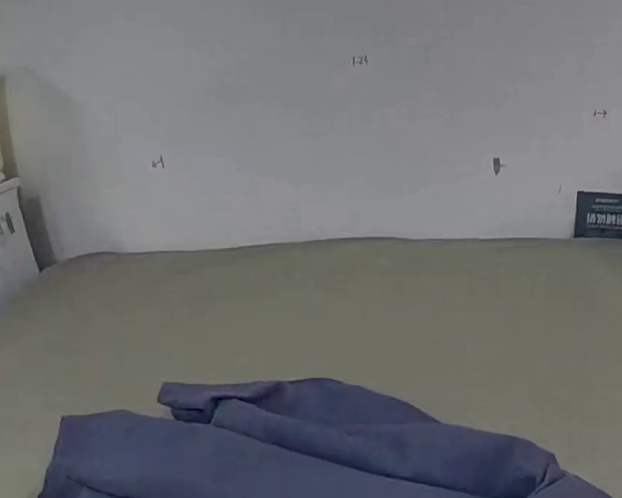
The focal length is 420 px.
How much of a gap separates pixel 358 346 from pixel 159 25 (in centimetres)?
111.4

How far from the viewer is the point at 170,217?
1304 millimetres

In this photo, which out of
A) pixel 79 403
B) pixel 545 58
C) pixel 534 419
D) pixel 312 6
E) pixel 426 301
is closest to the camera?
pixel 534 419

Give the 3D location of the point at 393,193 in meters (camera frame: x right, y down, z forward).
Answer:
(0.211, -0.149, 1.081)

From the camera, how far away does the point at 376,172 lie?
108.0cm

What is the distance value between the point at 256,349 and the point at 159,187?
0.843m

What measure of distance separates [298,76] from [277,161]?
235 millimetres

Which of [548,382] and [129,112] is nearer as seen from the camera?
[548,382]

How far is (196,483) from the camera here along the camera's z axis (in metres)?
0.340

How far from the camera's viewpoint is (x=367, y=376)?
0.516 m

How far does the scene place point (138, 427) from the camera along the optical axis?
16.62 inches

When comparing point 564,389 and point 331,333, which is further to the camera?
point 331,333

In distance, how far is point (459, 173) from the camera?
1.019 meters

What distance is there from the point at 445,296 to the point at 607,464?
1.420 feet

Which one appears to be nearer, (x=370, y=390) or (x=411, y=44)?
(x=370, y=390)

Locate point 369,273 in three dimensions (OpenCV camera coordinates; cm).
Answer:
(12.0, 4.9, 85.6)

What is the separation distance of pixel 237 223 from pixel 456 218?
62.1 cm

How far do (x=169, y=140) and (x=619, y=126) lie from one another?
1246mm

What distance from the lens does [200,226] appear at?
1.278 metres

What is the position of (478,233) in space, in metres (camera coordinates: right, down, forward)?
(0.438, -0.050, 1.045)

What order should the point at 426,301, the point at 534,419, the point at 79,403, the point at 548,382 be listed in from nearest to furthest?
1. the point at 534,419
2. the point at 548,382
3. the point at 79,403
4. the point at 426,301

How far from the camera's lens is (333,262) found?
951 millimetres

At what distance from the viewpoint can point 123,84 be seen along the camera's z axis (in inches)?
47.85
